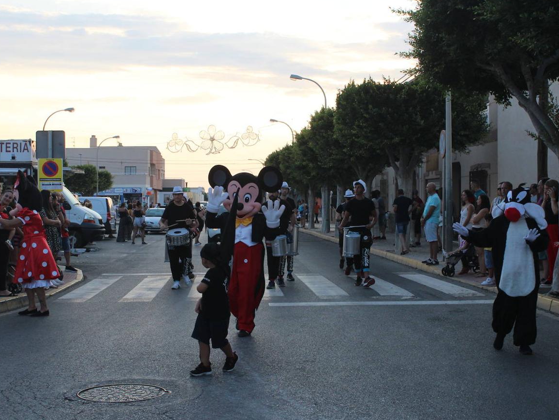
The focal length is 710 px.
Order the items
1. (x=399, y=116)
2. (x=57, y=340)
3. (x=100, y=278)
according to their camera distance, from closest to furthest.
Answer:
(x=57, y=340) → (x=100, y=278) → (x=399, y=116)

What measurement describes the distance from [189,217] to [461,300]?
16.4 feet

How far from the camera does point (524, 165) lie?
22.9 metres

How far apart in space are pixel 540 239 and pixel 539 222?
0.65 feet

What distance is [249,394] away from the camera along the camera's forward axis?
5616mm

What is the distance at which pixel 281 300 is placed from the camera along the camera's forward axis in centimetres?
1098

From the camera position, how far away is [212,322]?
6.32m

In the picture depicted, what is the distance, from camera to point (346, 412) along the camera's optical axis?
510cm

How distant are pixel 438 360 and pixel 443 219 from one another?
35.0 ft

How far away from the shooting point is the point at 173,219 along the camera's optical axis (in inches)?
502

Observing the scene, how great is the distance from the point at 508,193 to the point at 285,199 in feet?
19.7

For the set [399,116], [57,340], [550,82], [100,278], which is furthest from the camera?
[399,116]

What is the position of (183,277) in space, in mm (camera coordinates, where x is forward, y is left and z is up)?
(13091, 1788, -1255)

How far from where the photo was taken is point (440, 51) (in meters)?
13.0

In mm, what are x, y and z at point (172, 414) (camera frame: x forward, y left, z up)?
(5037, 764, -1456)

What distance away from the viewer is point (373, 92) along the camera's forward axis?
86.9 feet

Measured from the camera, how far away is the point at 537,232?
24.2 feet

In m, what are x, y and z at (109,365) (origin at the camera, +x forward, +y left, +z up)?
(6.59, 1.59, -1.45)

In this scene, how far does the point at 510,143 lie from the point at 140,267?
13530 mm

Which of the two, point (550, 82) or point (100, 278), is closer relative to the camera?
point (100, 278)

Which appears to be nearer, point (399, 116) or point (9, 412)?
point (9, 412)

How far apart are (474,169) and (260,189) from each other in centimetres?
2117

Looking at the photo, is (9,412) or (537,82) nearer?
(9,412)
